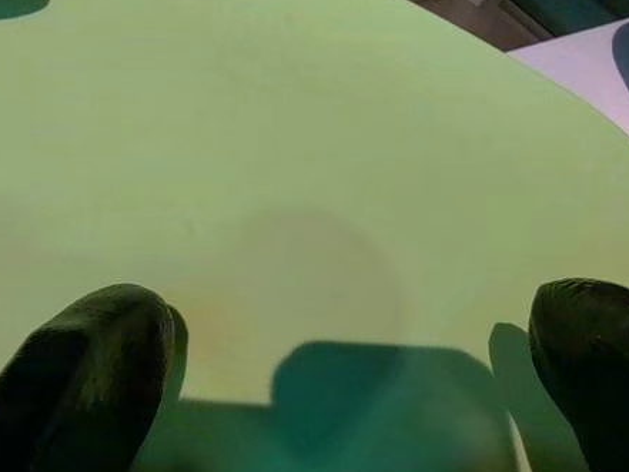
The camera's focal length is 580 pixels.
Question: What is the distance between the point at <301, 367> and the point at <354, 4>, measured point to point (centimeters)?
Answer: approximately 14 centimeters

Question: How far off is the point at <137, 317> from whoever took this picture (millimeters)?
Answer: approximately 86 millimeters

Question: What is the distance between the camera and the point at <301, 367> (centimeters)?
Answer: approximately 11 centimeters

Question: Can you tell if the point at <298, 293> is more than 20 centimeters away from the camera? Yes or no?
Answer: no

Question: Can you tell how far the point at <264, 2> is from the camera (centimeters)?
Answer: approximately 19 centimeters

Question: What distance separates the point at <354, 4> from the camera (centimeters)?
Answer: approximately 20 centimeters

